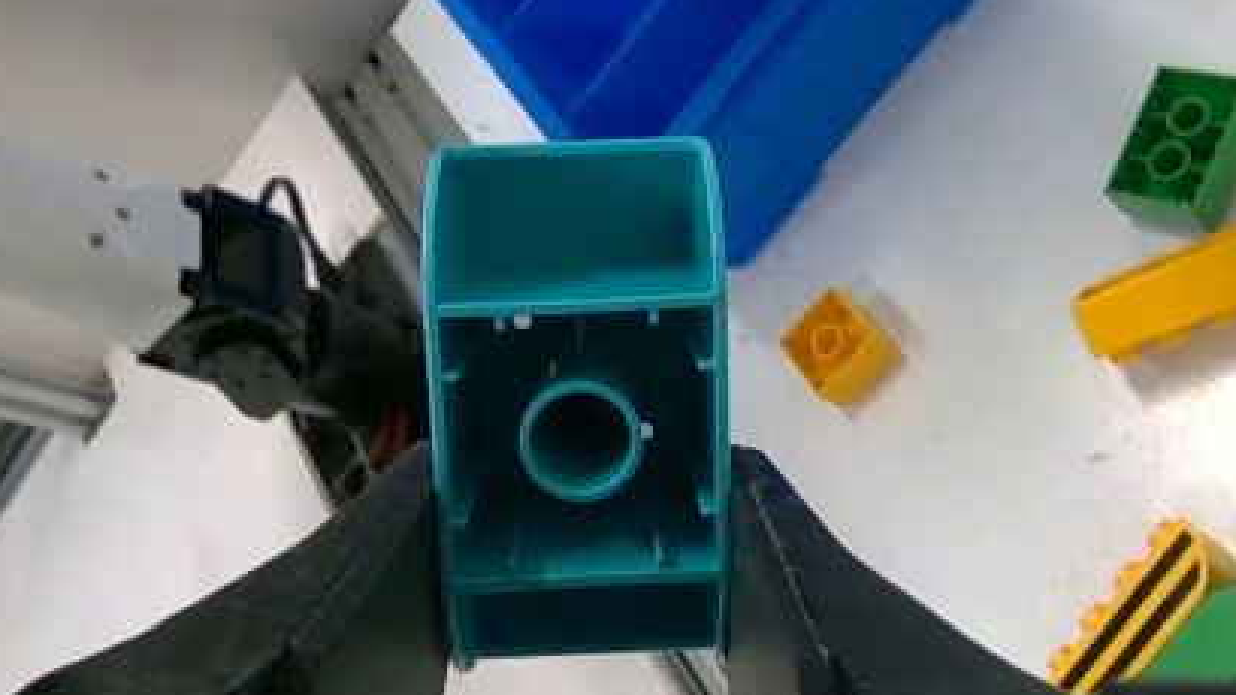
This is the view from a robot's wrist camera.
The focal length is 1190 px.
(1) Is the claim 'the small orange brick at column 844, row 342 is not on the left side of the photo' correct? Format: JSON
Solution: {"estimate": "yes"}
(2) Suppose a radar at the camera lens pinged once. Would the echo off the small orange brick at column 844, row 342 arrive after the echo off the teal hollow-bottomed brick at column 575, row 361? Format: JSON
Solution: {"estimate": "yes"}
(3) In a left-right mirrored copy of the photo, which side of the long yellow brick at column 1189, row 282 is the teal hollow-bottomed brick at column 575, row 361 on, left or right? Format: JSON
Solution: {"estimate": "right"}
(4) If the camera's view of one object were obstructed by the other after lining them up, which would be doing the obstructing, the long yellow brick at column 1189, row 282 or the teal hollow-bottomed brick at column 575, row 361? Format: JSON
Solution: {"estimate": "the teal hollow-bottomed brick"}
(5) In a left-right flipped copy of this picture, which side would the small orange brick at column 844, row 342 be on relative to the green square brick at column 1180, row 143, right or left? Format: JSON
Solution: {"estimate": "right"}
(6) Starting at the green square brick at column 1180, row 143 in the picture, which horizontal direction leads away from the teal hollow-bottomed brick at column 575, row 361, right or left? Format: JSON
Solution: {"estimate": "right"}
